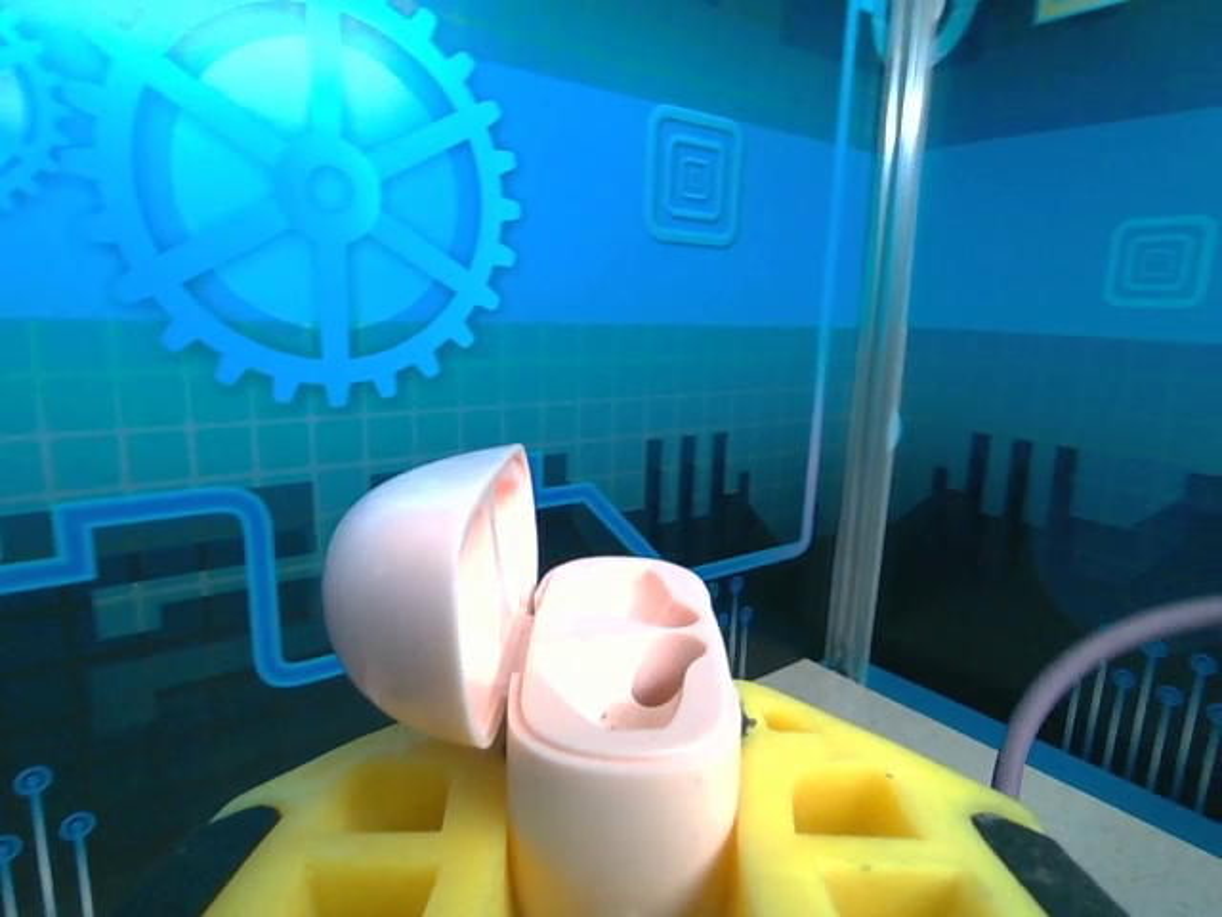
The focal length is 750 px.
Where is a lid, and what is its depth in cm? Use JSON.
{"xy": [430, 572], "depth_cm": 6.8}
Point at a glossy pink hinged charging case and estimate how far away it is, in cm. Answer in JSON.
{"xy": [600, 658], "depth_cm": 7.8}
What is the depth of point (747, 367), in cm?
76.1
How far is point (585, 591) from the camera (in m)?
0.09
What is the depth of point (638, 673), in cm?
7.9
